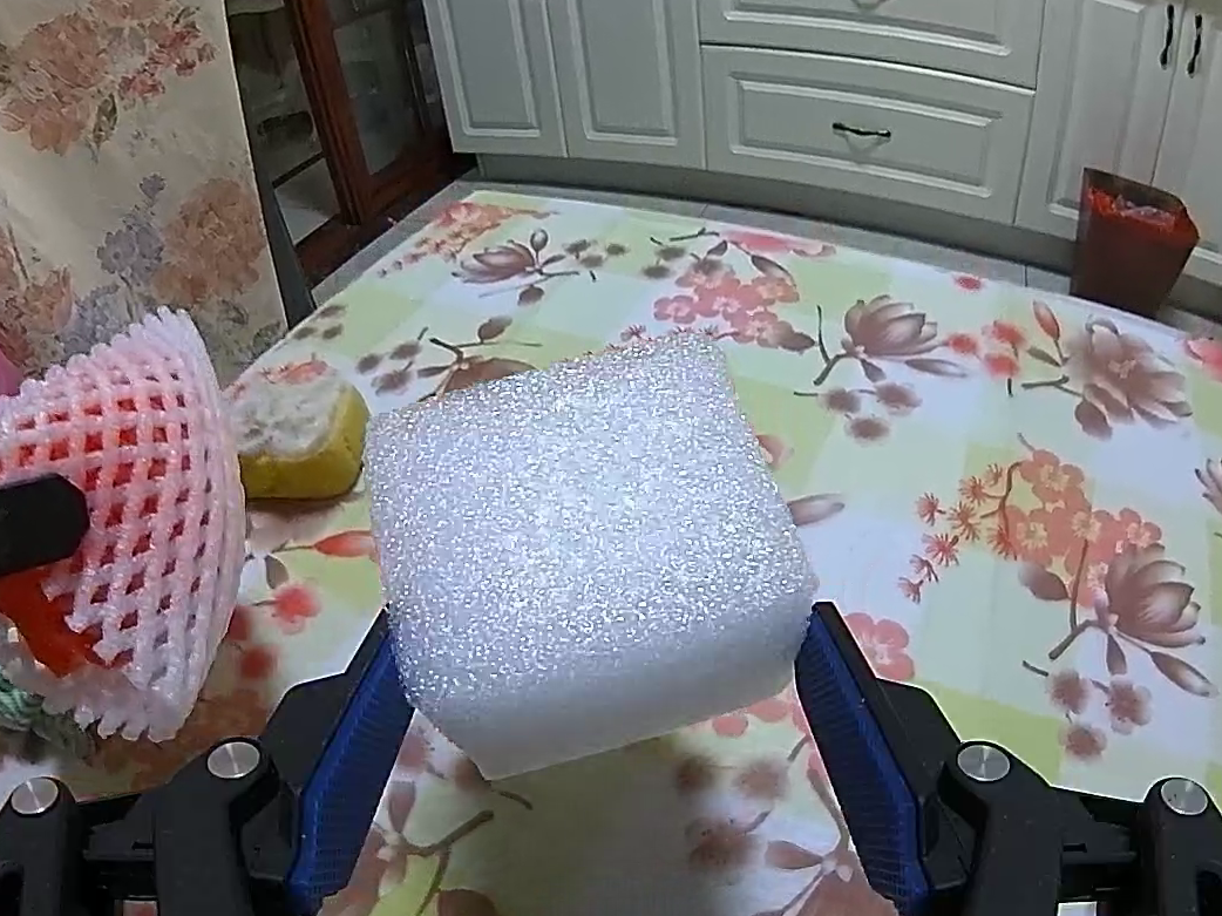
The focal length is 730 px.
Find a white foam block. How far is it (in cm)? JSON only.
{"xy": [593, 563], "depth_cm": 11.1}
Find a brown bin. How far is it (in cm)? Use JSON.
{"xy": [1128, 260], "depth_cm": 108.8}
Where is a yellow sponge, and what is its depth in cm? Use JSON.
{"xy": [294, 414], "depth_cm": 28.2}
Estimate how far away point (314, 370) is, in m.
0.36
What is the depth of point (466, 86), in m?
1.77
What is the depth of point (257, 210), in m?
0.61
